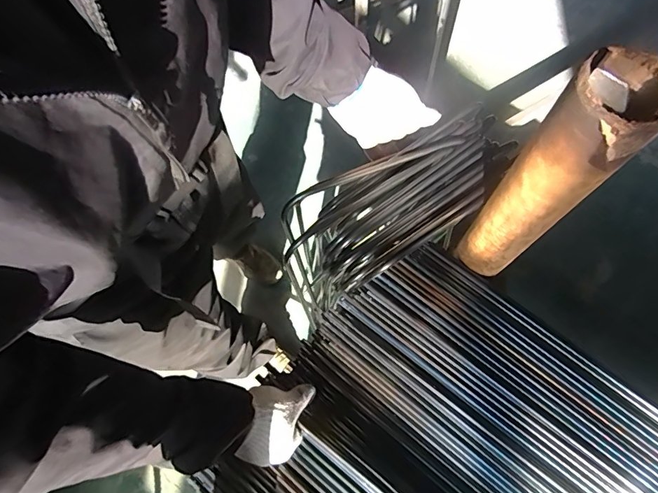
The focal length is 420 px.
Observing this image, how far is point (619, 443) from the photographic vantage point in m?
0.576

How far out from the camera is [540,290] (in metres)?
1.402

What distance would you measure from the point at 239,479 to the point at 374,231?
0.405 metres

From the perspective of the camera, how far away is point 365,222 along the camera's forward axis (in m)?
0.598

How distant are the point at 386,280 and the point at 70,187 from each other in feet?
1.767

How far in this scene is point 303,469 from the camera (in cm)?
60.2

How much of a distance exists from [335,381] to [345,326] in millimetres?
86

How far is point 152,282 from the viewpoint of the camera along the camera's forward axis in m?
0.431

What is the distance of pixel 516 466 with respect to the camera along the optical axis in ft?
1.904

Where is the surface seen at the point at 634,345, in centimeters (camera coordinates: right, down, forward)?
(99.0, 32.2, 125.7)

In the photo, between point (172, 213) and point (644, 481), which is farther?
point (644, 481)

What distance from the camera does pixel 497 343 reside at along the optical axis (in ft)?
2.118

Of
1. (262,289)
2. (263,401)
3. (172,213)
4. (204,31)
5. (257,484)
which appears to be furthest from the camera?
(262,289)

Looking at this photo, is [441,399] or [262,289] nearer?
[441,399]

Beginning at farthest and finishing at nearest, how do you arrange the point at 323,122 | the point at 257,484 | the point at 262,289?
the point at 323,122 > the point at 262,289 > the point at 257,484

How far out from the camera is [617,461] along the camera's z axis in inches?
22.43

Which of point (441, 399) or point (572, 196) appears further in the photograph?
point (441, 399)

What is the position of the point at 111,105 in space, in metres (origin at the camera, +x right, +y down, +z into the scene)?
(-0.101, -0.066, 0.209)

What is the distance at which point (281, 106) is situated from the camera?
1620 millimetres

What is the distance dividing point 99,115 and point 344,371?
0.527 metres

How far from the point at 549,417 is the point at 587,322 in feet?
2.937

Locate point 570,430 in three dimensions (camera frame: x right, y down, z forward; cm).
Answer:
(36.5, 27.9, 59.0)

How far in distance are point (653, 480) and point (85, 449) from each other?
0.726m
